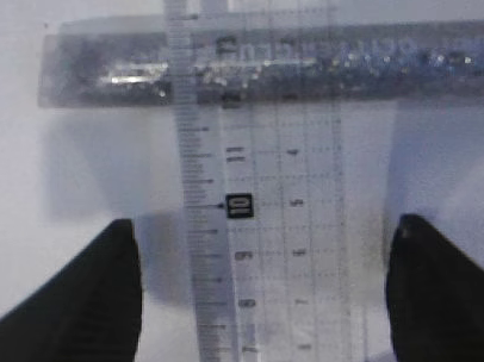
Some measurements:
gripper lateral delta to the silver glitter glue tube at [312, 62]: 1.0 cm to the right
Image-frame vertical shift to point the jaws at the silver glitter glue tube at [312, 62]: up
